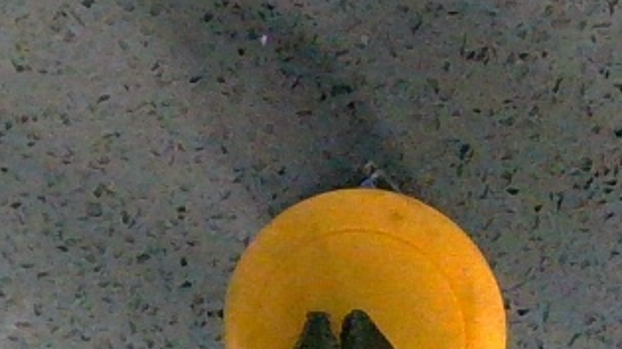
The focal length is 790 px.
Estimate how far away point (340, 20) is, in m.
0.16
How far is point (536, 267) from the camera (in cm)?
15.3
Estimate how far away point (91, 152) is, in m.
0.17
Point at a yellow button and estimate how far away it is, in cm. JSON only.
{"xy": [391, 259], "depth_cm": 10.1}
